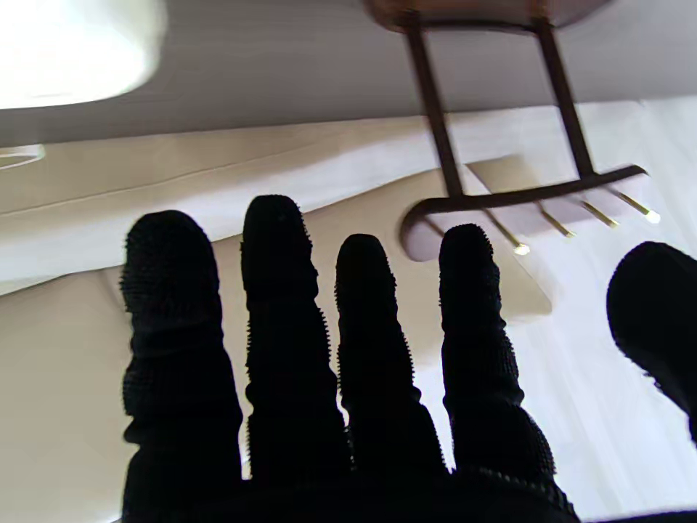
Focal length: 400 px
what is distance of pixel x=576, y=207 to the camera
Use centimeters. 30.6 cm
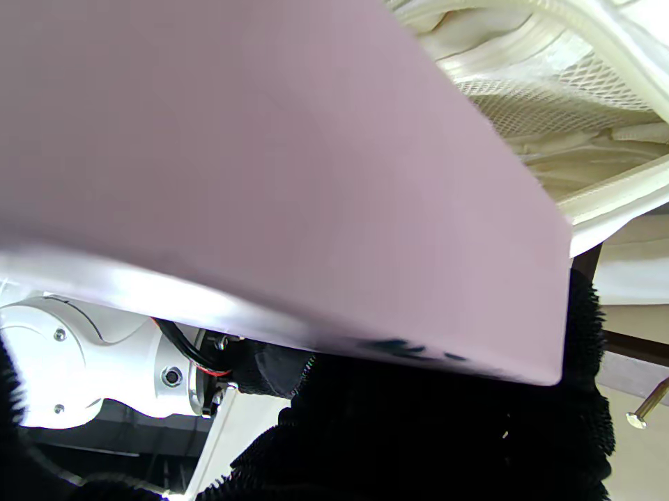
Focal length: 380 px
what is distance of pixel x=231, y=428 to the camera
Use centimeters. 76.6 cm
